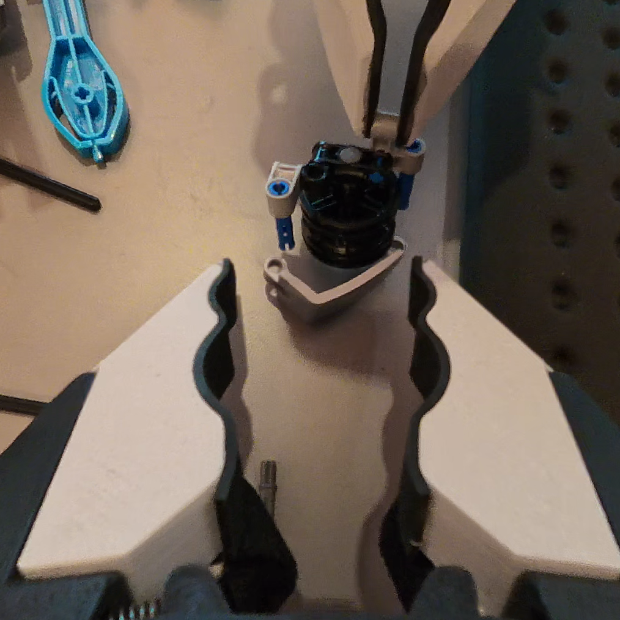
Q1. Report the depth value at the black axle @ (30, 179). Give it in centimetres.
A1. 16.5 cm

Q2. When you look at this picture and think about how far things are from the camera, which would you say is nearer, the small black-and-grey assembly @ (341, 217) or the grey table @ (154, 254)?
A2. the small black-and-grey assembly

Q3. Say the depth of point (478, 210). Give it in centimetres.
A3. 16.9 cm

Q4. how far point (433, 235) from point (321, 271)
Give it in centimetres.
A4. 4.6 cm

